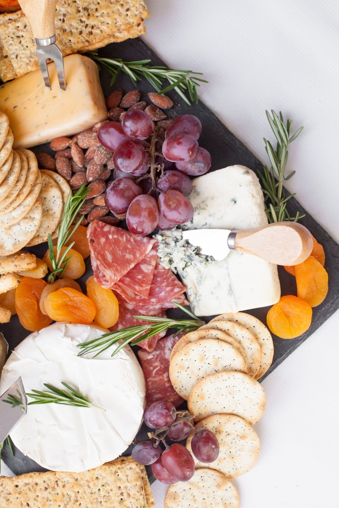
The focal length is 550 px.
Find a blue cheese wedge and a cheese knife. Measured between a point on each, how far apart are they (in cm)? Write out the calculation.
Blue cheese wedge: at (237, 268), depth ≈ 43.7 cm
Cheese knife: at (256, 242), depth ≈ 39.9 cm
Difference across the image ≈ 2.2 cm
Depth difference = 43.7 − 39.9 = 3.8 cm
Distance = √(difference across the image² + depth difference²) = √(2.2² + 3.8²) = 4.4 cm
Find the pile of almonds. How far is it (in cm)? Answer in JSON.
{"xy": [95, 155], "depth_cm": 45.9}
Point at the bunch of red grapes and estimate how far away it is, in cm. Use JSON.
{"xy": [152, 170], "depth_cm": 43.1}
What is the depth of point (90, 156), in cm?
46.7
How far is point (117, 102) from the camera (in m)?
0.468
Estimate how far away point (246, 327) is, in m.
0.452
